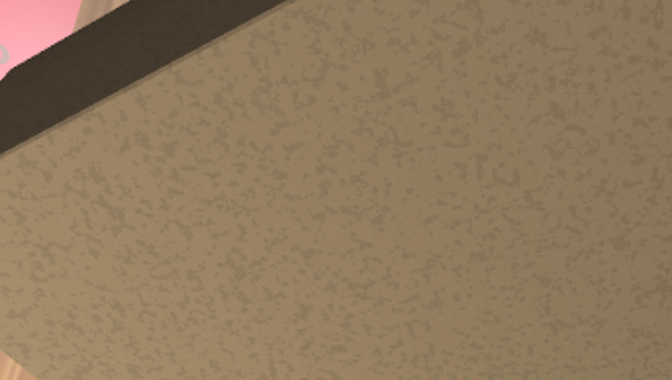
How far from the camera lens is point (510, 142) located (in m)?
0.200

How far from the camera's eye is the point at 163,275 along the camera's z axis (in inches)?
9.49

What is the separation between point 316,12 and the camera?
191mm

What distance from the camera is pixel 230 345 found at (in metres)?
0.253

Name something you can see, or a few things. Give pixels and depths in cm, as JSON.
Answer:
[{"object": "box", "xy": [457, 173], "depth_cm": 20.8}]
